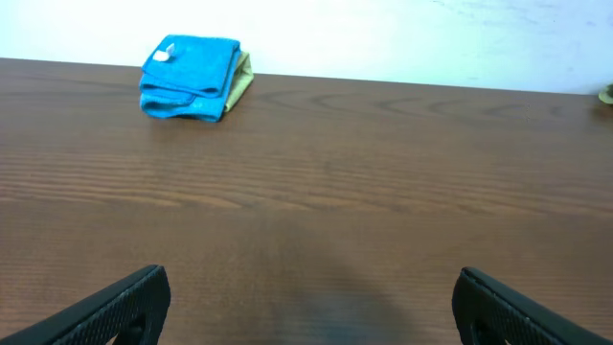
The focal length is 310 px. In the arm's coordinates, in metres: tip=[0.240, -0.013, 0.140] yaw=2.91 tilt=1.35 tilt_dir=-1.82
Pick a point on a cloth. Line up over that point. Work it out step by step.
Cloth: at (188, 80)
Spot straight below the gripper: below the picture
Gap right in the picture ≈ -0.162 m
Gap up in the picture ≈ 0.366 m
Picture right, in the arm's axes = (cos(yaw), sin(yaw)) = (cos(2.91), sin(2.91)) = (-0.973, 0.230)
Picture up, in the arm's axes = (-sin(yaw), cos(yaw)) = (-0.230, -0.973)
Move = gap right · picture right + gap up · picture up = -0.162 · (-0.973, 0.230) + 0.366 · (-0.230, -0.973) = (0.073, -0.393) m
New position = tip + move = (0.240, -0.013) + (0.073, -0.393) = (0.313, -0.406) m
Distance to move = √(0.073² + (-0.393)²) = 0.400 m
Lined up before the move (within 0.02 m)? 0.400 ≥ 0.02, so no
